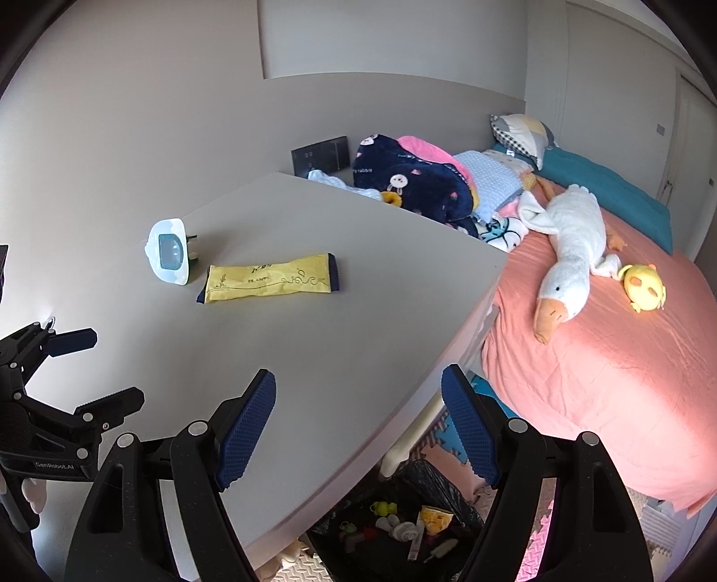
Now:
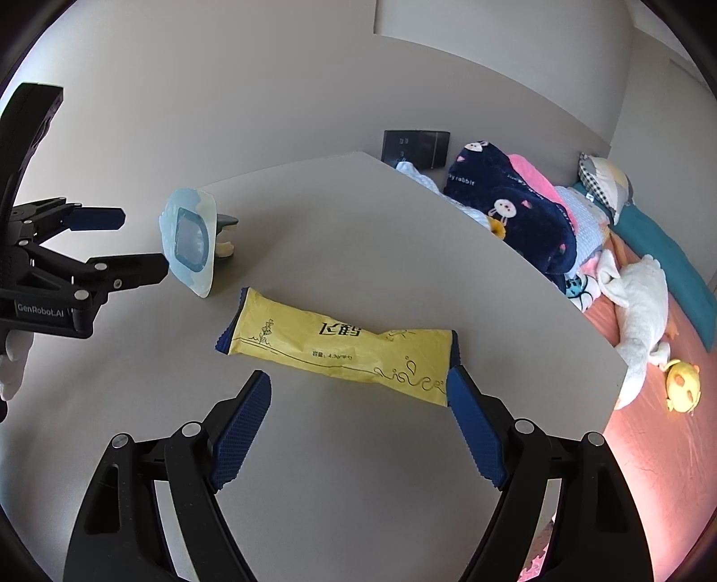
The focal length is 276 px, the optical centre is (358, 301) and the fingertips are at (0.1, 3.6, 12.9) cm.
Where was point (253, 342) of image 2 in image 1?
[217, 288]
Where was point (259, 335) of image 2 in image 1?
[219, 283]
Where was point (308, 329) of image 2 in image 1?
[245, 272]
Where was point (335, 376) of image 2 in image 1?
[265, 294]
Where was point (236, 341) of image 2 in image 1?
[208, 293]
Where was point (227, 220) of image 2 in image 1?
[190, 235]
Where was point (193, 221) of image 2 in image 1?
[170, 239]
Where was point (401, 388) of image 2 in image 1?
[300, 287]
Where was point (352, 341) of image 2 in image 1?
[267, 269]
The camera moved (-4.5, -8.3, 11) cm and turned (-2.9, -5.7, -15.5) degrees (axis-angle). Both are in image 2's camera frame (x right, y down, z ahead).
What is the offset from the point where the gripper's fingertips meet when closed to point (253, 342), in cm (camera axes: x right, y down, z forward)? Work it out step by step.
Same point in image 1: (217, 288)
Lens distortion: too large to triangulate
Depth ~ 15.1 cm
Right of the camera ~ -6.1 cm
Down from the camera ~ 2.4 cm
From the fingertips = (right, down, depth) - fingertips = (-6.1, 2.4, 15.1) - (0.1, 3.6, 12.9) = (-6.2, -1.2, 2.2) cm
If I closed now, would that point be between the fingertips? no
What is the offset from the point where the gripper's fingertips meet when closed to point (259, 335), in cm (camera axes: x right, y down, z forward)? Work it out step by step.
Same point in image 1: (219, 283)
Lens distortion: too large to triangulate
Depth ~ 15.1 cm
Right of the camera ~ -5.7 cm
Down from the camera ~ 2.0 cm
From the fingertips = (right, down, depth) - fingertips = (-5.7, 2.0, 15.1) - (0.1, 3.6, 12.9) = (-5.8, -1.6, 2.2) cm
If I closed now, would that point be between the fingertips? no
